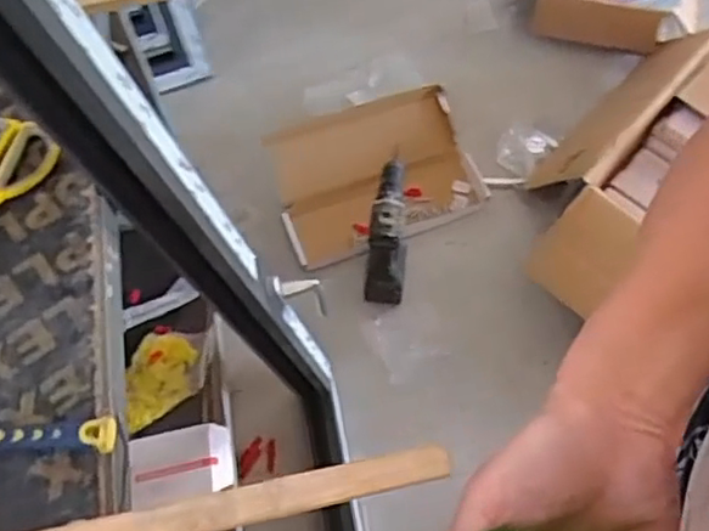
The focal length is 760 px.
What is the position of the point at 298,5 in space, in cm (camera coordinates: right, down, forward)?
(-13.3, -62.6, 180.7)

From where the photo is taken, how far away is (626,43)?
71.12 inches

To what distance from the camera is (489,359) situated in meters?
1.491

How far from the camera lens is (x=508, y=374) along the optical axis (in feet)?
4.886

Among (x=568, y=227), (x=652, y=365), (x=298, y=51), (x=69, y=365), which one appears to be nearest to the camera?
(x=652, y=365)

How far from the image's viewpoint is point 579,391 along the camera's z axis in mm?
327

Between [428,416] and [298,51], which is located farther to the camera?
[298,51]

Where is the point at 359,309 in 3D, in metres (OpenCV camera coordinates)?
(0.011, 0.085, 1.492)

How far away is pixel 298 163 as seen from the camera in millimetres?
1649

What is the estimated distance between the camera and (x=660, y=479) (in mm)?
318

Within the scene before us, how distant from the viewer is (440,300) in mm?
1547

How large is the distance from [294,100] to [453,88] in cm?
45.3

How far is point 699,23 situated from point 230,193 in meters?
1.202

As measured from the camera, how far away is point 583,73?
217.9 cm

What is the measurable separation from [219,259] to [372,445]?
689mm

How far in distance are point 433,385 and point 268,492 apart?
93.2cm

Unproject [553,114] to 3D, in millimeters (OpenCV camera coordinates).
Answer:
(576, -435, 2149)

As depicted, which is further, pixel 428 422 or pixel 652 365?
pixel 428 422

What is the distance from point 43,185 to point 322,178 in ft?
3.237

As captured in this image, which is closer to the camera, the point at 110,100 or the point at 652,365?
the point at 652,365

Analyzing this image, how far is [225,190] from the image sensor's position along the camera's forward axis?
1.656m

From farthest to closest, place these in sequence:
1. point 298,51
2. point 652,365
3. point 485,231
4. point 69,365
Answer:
point 298,51, point 485,231, point 69,365, point 652,365

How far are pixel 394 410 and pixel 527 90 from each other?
1.089 meters
